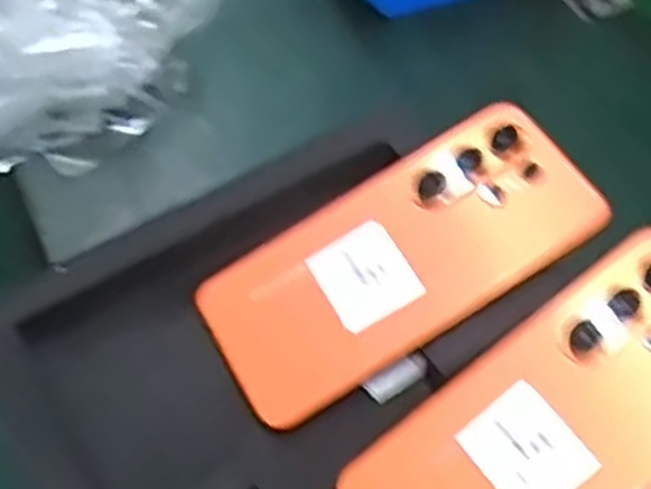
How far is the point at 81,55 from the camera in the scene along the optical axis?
506 mm

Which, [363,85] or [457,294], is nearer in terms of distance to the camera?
[457,294]

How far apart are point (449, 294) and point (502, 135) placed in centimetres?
8.1

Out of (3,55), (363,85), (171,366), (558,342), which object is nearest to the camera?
(558,342)

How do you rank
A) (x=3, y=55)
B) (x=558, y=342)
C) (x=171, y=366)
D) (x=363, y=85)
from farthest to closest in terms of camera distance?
(x=363, y=85)
(x=3, y=55)
(x=171, y=366)
(x=558, y=342)

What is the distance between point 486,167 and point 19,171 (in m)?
0.272

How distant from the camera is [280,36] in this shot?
0.543 meters

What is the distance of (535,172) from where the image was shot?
38.2 centimetres

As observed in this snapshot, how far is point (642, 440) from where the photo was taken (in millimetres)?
319

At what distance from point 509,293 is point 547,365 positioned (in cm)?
3.5

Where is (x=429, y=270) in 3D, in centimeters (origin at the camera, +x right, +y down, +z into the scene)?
(4.5, 1.1, 37.2)

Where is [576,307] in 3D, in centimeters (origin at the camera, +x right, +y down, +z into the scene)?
(10.1, 2.6, 34.7)

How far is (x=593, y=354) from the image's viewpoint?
33.8 centimetres

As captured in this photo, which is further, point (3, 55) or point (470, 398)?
point (3, 55)

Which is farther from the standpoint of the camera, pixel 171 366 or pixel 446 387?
pixel 171 366

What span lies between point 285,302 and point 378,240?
0.048 meters

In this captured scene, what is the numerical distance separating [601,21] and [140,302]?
33.4 centimetres

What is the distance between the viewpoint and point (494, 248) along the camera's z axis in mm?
370

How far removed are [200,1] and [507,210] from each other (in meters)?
0.254

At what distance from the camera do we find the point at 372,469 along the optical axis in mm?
342

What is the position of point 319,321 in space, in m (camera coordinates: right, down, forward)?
(-0.002, 0.032, 0.374)

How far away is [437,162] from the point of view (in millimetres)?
390

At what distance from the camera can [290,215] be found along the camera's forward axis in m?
0.407
